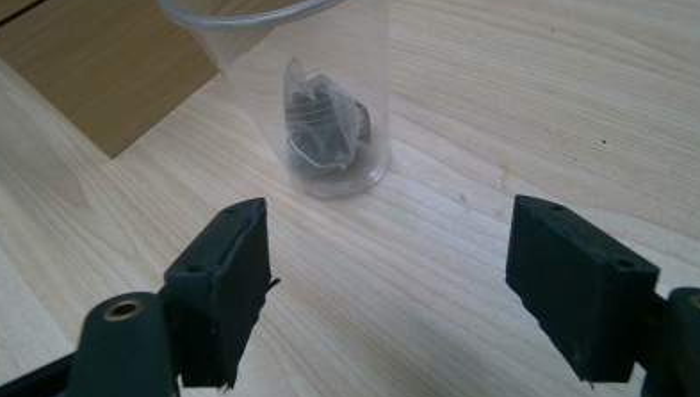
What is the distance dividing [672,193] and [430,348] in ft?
0.368

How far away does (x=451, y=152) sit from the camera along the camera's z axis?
0.175 metres

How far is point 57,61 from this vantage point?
17.0cm

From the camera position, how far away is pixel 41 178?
21.1 centimetres

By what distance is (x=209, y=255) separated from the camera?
7.1 cm

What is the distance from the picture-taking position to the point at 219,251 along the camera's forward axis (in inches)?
2.84

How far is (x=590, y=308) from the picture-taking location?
69 mm

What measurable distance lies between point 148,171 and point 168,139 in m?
0.022

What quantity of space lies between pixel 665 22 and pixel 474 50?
98 mm

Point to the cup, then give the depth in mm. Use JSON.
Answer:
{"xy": [317, 88], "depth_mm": 116}

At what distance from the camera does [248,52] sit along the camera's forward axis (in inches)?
3.93

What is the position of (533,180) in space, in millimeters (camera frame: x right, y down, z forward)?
(77, -7, 160)

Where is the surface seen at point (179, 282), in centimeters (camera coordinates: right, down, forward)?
(-2.9, 1.4, 6.5)

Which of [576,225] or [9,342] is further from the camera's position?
[9,342]

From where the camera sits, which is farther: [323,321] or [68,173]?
[68,173]

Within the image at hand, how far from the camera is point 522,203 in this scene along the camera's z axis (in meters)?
0.091

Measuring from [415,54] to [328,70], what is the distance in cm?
12.3

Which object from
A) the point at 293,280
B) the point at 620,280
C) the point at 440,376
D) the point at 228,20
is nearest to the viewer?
the point at 620,280
